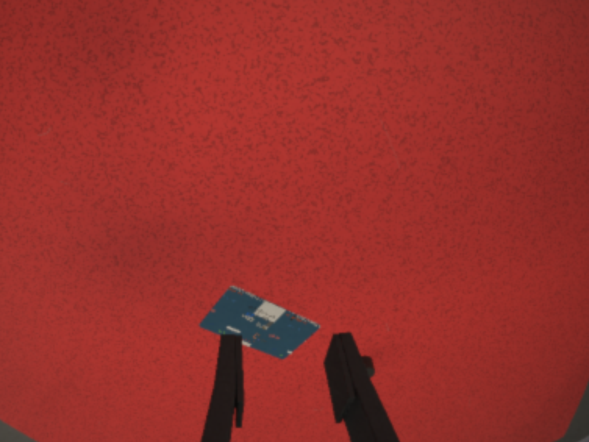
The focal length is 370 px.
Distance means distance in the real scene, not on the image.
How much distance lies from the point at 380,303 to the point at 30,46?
0.300 metres

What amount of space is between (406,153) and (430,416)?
363 mm

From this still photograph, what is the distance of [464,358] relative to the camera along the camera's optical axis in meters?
0.348

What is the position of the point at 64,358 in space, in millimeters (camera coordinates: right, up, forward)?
(-224, -134, 298)

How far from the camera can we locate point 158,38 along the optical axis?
16.8 centimetres

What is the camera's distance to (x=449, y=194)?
0.239m

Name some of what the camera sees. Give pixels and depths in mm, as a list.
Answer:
- card (258, 322): 286 mm

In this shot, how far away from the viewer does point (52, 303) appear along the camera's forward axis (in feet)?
0.843

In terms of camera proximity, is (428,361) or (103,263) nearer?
(103,263)

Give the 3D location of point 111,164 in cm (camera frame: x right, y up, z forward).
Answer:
(-10.8, 3.6, 20.2)

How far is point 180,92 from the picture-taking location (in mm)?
186

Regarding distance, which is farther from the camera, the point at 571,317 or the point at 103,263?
the point at 571,317

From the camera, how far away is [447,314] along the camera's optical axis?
0.305 meters

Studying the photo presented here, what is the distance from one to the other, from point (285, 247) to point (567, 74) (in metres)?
0.237

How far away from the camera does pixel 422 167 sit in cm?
22.6

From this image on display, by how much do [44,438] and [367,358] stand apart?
1.651ft

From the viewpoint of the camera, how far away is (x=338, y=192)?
231 millimetres
